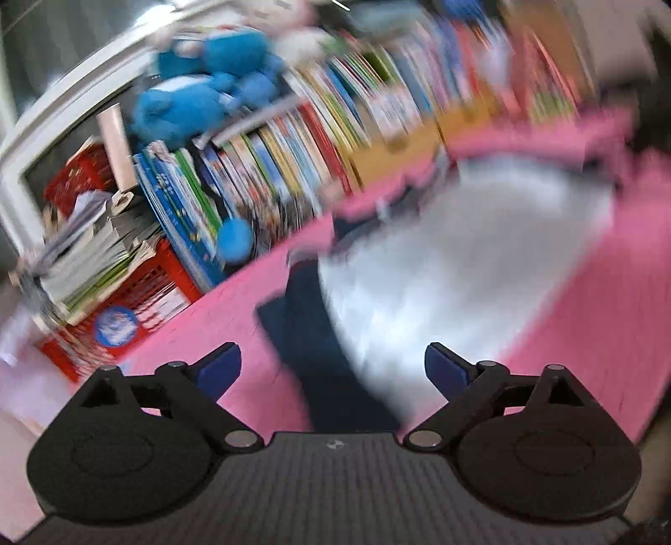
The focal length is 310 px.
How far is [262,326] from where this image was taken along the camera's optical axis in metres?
0.33

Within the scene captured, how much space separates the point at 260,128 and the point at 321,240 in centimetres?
25.2

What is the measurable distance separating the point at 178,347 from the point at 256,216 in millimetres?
278

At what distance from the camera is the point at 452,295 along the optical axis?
0.23m

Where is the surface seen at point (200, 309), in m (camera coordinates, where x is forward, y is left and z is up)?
(0.453, 0.206, -0.056)

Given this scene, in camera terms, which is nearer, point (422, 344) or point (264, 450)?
point (264, 450)

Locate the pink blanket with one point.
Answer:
[596,302]

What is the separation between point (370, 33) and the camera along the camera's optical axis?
56.2 centimetres

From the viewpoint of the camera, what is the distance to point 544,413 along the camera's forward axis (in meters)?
0.06

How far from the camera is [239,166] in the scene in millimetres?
527

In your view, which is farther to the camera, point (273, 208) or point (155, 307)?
point (273, 208)

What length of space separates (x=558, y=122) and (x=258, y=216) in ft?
2.22

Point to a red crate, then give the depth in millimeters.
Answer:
(139,294), 466 millimeters

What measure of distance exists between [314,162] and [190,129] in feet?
0.80

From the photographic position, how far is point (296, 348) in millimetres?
269

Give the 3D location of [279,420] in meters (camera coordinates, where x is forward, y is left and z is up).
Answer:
(0.217, 0.042, -0.111)

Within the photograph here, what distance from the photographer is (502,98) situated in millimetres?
556

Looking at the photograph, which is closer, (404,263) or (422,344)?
(422,344)

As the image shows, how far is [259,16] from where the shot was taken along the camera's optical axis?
0.48 meters
